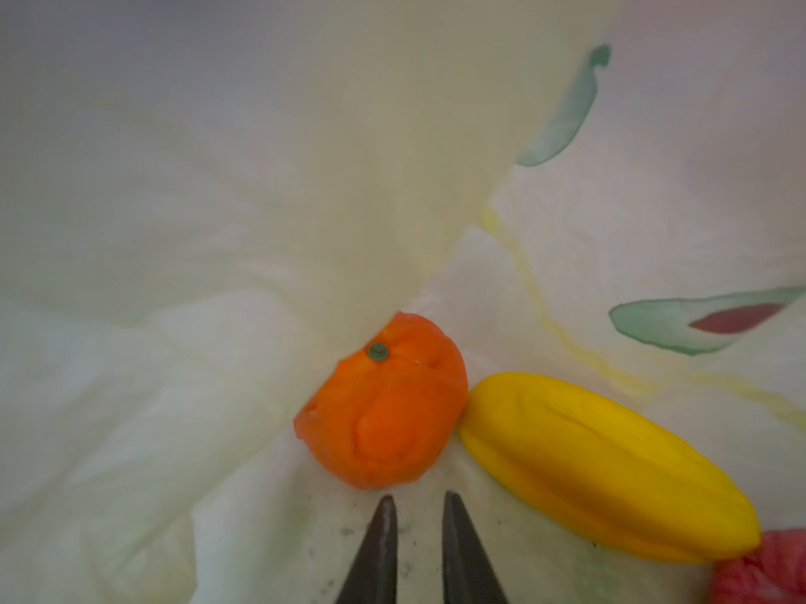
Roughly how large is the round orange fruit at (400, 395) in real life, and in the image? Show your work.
True span ≈ 7.2 cm
Edge pixels: (336, 476), (447, 337)
Span in pixels = √((447 − 336)² + (476 − 337)²) = 178 px
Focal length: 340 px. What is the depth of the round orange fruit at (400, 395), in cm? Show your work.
Distance from the camera = focal length × true span ÷ span in pixels = 340 × 7.2 ÷ 178 = 13.8 cm
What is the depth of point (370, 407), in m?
0.131
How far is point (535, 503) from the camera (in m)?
0.153
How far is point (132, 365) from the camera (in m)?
0.179
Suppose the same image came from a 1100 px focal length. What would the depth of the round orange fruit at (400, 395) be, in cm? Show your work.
Distance from the camera = focal length × true span ÷ span in pixels = 1100 × 7.2 ÷ 178 = 44.5 cm
